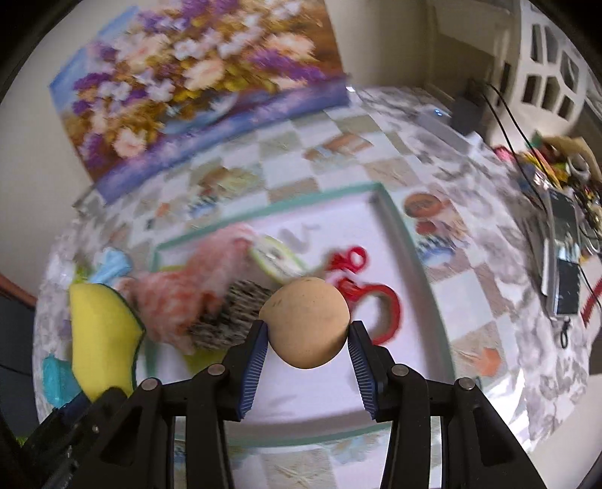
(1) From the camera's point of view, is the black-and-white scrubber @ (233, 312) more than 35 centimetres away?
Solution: No
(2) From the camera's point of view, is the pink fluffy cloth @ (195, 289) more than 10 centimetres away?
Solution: Yes
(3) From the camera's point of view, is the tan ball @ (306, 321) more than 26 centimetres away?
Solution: No
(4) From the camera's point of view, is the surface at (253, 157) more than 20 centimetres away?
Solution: Yes
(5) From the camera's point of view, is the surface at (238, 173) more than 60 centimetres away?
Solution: No
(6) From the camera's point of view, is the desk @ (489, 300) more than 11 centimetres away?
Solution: Yes
